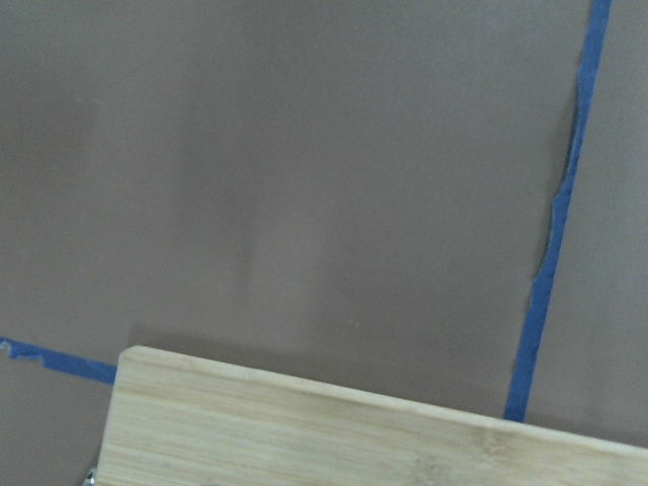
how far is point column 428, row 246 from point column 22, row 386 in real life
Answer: 23.1 centimeters
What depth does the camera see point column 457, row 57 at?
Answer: 25.0 centimeters
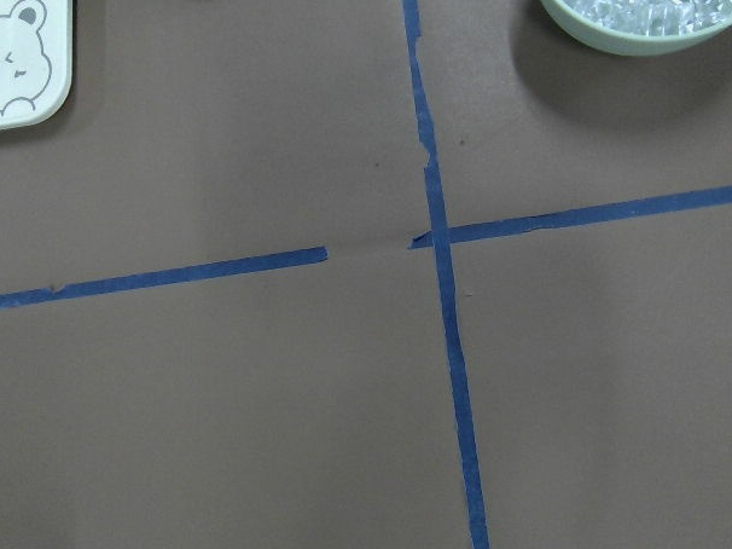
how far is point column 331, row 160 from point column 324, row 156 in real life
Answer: 0.6 centimeters
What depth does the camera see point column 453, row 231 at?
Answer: 34.2 centimeters
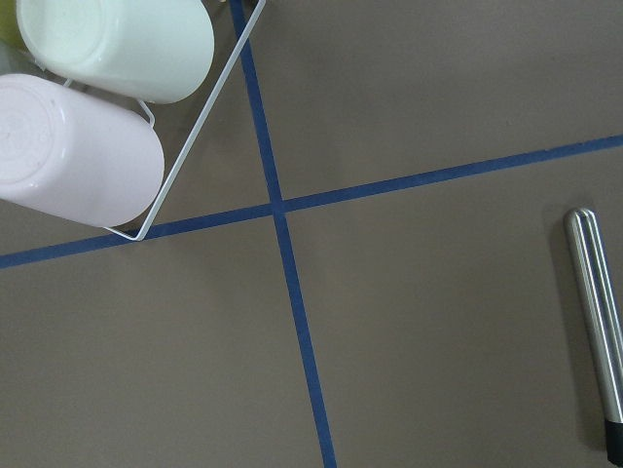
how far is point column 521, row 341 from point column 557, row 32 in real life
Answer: 26.6 centimeters
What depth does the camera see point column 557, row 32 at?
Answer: 38.9 centimeters
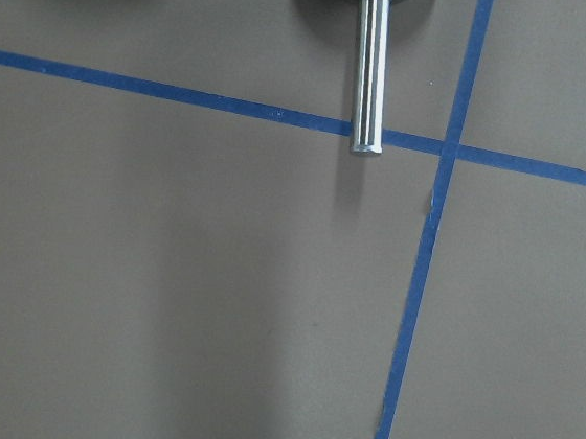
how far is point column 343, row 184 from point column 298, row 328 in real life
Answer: 10.6 centimeters
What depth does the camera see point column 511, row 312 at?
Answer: 33.1 centimeters
